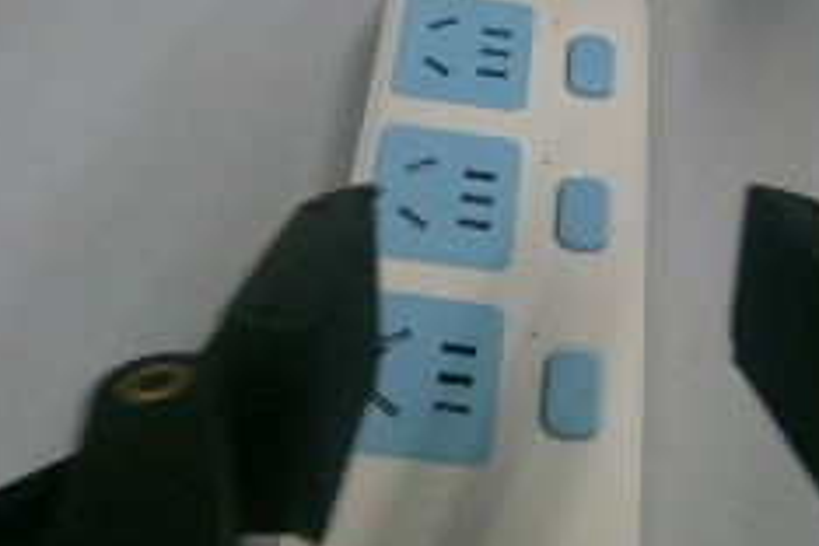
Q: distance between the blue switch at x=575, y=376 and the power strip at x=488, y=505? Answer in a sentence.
Measured point to point, the blue switch at x=575, y=376 and the power strip at x=488, y=505 are 3.2 centimeters apart.

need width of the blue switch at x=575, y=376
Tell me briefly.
The blue switch at x=575, y=376 is approximately 1.2 centimeters in width.

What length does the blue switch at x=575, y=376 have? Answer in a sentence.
The longest measurement of the blue switch at x=575, y=376 is around 1.8 centimeters.

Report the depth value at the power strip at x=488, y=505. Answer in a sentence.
In camera coordinates, the power strip at x=488, y=505 has a depth of 15.3 centimeters.

